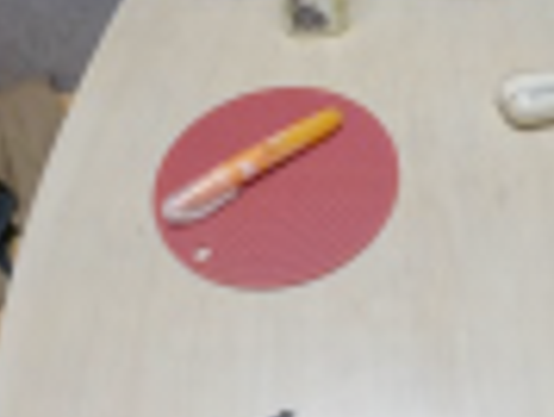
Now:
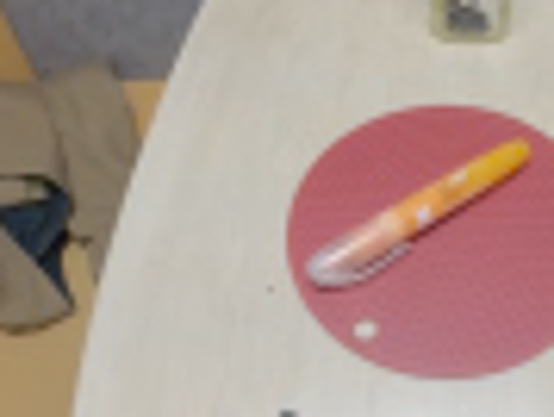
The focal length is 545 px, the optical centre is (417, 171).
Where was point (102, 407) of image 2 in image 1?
[18, 324]
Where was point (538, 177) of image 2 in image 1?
[349, 137]
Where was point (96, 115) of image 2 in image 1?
[36, 122]
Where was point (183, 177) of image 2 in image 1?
[85, 154]
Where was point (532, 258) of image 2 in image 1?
[334, 199]
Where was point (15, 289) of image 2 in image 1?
out of view
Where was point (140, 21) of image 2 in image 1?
[73, 38]
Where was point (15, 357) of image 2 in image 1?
out of view
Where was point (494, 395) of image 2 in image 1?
[293, 302]
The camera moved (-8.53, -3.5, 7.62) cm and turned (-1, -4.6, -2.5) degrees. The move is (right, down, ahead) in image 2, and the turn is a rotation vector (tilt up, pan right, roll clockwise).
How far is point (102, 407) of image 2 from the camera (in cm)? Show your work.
In image 1: (18, 324)
Lens distortion: too large to triangulate
Estimated depth: about 22.3 cm
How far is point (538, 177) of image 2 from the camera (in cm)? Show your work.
In image 1: (349, 137)
Lens distortion: small
Corrected for the turn = (349, 137) rotated by (1, 4.6, 2.5) degrees = (395, 126)
Disparity in x = 395 - 538 = -143 px
Pixels from centre = 395 - 417 = -22 px
Depth = (focal length * move right - pixels from centre * move ahead) / disparity = (545 * (-8.53) - (-22) * 7.62) / (-143) = (-4648.85 - (-167.64)) / (-143) = -4481.21 / (-143) = 31.3 cm
